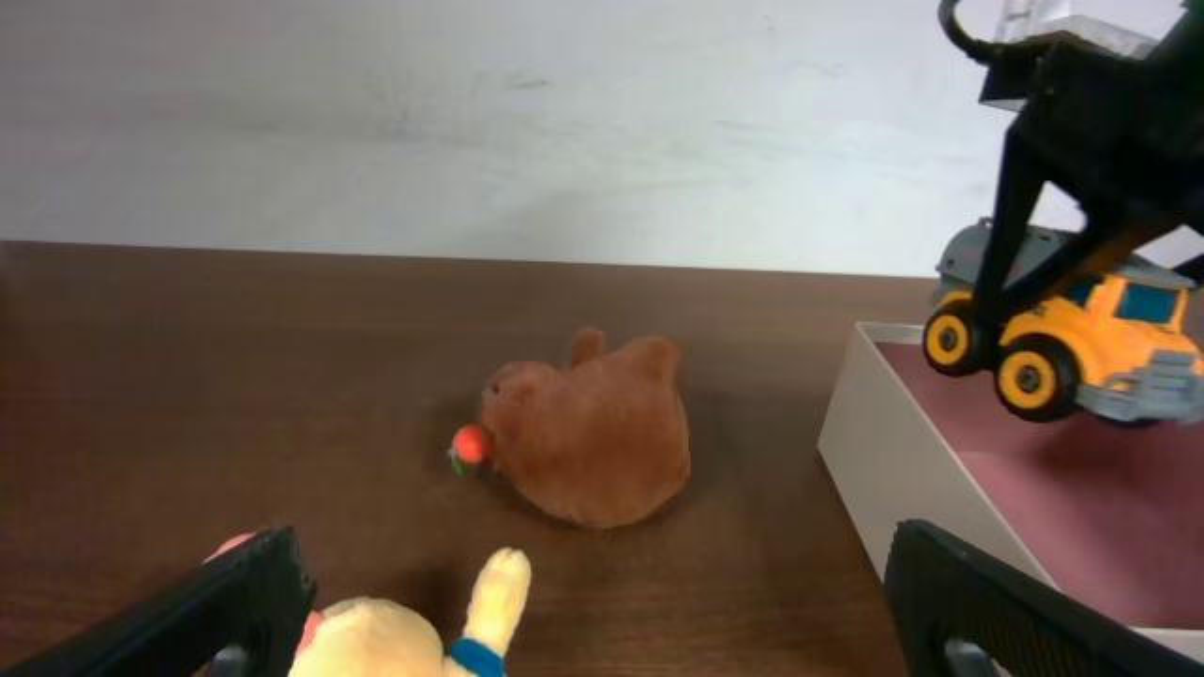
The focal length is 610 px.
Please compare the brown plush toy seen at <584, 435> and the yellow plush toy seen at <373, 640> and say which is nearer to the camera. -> The yellow plush toy
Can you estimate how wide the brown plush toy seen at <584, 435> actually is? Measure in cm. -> About 11.0 cm
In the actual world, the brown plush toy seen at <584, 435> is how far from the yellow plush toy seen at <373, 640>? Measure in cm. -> About 13.0 cm
